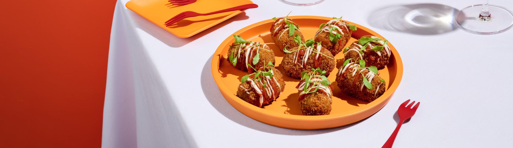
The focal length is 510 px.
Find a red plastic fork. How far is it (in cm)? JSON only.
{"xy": [195, 14], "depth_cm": 79.6}
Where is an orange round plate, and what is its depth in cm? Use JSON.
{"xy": [290, 94], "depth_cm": 65.9}
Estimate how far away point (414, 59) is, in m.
0.710
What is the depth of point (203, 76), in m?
0.697
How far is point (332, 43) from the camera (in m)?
0.710
